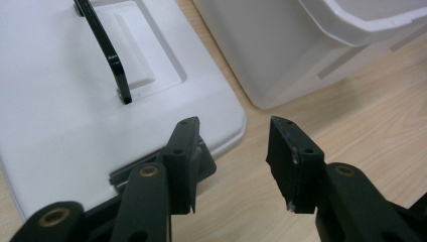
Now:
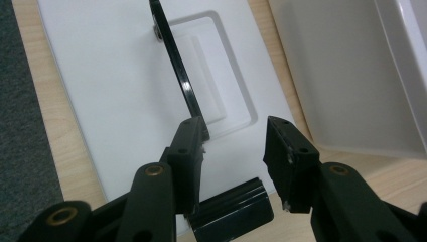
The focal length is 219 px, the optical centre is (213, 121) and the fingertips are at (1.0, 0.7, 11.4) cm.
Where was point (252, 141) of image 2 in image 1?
[184, 99]
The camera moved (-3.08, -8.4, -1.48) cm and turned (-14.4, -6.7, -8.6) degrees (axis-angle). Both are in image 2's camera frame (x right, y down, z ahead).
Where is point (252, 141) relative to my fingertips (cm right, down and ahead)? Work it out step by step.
Match in image 1: (184, 99)
Lens distortion: small
With the camera's turn undone = (184, 99) rotated by (14.4, 6.7, 8.6) degrees = (217, 39)
Shift in y = 39 - 141 = -102 px
Pixels from centre = 39 - 121 = -82 px
Depth = (focal length * move down - pixels from centre * move ahead) / shift = (219 * (-8.4) - (-82) * (-1.48)) / (-102) = (-1839.6 - 121.36) / (-102) = -1960.96 / (-102) = 19.2 cm
Right of the camera = (x - centre x) * depth / focal length = (252 - 213) * 19.2 / 219 = 3.4 cm
Down from the camera = (y - centre y) * depth / focal length = (141 - 121) * 19.2 / 219 = 1.8 cm
From the fingertips = (right, down, depth) - fingertips = (3.4, 1.8, 19.2) - (1.0, 0.7, 11.4) = (2.4, 1.1, 7.8) cm
Would the fingertips close on that exact spot? no
